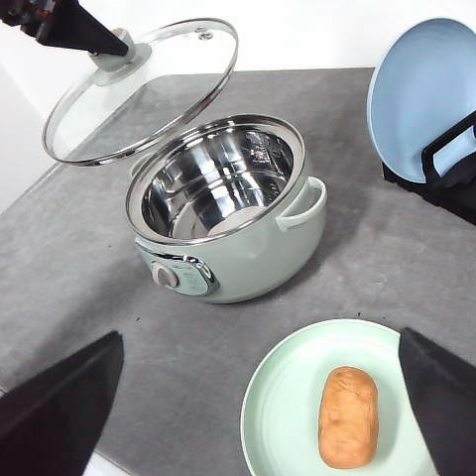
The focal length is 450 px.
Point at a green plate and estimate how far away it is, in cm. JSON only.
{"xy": [283, 397], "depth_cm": 47.1}
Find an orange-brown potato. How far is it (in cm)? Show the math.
Pixel: (348, 416)
Edge pixels: (319, 417), (377, 417)
Apparent size = 377 - 319 = 58 px
True size ≈ 5.1 cm
Distance from the camera = focal length * true size / apparent size = 450 * 5.1 / 58 = 39.6 cm
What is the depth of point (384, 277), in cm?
54.3
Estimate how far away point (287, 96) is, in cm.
89.1
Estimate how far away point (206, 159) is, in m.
0.64
